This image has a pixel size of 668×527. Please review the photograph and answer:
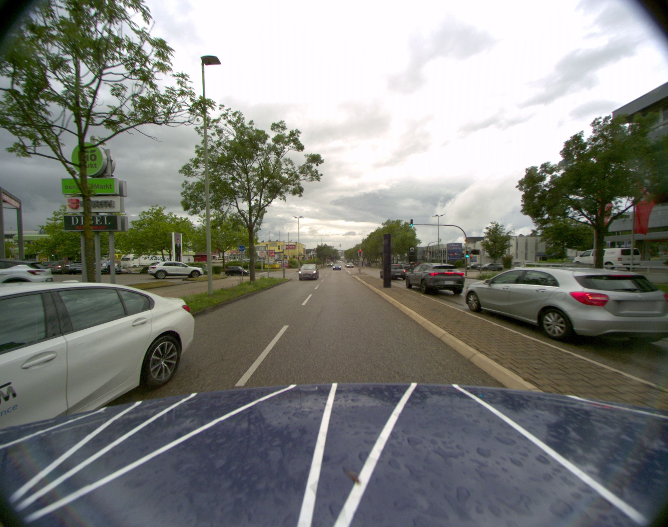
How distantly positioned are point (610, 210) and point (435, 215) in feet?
95.7

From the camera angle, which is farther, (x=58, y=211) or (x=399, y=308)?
(x=58, y=211)

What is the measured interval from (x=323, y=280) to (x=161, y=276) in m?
14.0

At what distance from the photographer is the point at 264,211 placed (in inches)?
728

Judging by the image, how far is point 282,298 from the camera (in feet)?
38.3

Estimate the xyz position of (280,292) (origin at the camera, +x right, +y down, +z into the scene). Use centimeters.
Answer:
(-326, 159, 1395)

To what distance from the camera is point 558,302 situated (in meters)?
4.48

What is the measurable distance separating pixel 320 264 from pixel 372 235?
2035cm

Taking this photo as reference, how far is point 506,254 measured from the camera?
209ft

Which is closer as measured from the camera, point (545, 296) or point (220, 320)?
point (545, 296)

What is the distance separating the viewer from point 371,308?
337 inches

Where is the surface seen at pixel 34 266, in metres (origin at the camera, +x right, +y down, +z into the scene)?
(-13.31, 0.01, 10.39)

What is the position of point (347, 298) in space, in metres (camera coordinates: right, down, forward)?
(0.56, 1.52, 11.18)

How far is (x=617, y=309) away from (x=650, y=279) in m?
19.8

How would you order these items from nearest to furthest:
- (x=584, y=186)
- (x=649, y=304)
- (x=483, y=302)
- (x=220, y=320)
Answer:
(x=649, y=304) < (x=483, y=302) < (x=220, y=320) < (x=584, y=186)

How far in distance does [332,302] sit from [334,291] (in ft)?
13.1

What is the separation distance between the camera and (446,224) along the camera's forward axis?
27.5m

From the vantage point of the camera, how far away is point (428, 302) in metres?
8.88

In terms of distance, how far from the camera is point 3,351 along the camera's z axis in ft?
6.49

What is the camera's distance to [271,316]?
780 cm

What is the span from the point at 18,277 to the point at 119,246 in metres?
30.5

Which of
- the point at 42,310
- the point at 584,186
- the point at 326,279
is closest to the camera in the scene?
the point at 42,310

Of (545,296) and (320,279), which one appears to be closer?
(545,296)
